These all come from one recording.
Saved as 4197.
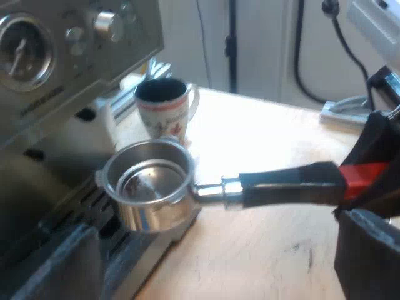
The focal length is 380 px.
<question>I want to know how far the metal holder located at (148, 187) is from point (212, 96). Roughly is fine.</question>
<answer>Close to 44 cm.</answer>
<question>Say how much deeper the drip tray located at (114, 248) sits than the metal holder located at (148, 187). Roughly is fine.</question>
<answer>6 cm behind.</answer>
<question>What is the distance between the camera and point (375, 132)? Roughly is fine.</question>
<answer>It's roughly 29 cm from the lens.</answer>
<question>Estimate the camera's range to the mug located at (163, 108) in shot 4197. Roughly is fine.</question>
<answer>It's 54 cm away.</answer>
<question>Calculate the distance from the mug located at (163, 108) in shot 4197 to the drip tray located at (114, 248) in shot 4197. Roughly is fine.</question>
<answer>Roughly 23 cm.</answer>
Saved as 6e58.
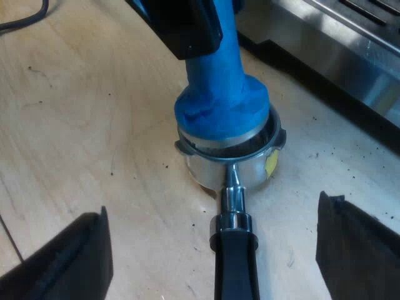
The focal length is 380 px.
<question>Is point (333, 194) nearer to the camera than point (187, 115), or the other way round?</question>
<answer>Point (187, 115) is nearer the lens.</answer>
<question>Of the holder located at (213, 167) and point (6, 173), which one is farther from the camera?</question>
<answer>Point (6, 173), by depth.</answer>
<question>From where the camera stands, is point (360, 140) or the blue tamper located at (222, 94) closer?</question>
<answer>The blue tamper located at (222, 94) is the nearer one.</answer>
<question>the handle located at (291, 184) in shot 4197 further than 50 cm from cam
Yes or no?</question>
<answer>No.</answer>
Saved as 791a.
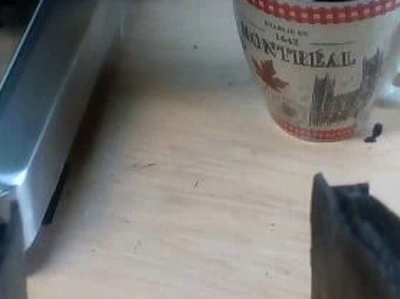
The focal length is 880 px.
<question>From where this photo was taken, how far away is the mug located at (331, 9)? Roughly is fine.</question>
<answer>Roughly 33 cm.</answer>
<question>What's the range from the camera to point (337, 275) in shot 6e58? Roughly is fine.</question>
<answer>I'd say 10 cm.</answer>
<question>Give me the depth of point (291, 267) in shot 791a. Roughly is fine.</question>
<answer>Roughly 38 cm.</answer>
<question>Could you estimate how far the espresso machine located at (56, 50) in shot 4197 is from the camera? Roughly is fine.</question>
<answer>26 cm, roughly.</answer>
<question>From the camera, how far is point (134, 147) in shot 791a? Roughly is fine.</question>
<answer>Somewhere near 43 cm.</answer>
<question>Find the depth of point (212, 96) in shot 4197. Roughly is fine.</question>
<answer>That's 74 cm.</answer>
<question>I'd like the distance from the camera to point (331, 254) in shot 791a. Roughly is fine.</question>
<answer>About 12 cm.</answer>
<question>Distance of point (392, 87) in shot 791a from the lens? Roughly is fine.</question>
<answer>It's roughly 40 cm from the lens.</answer>
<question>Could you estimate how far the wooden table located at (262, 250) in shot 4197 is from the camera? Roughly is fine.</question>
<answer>Depth: 45 cm.</answer>
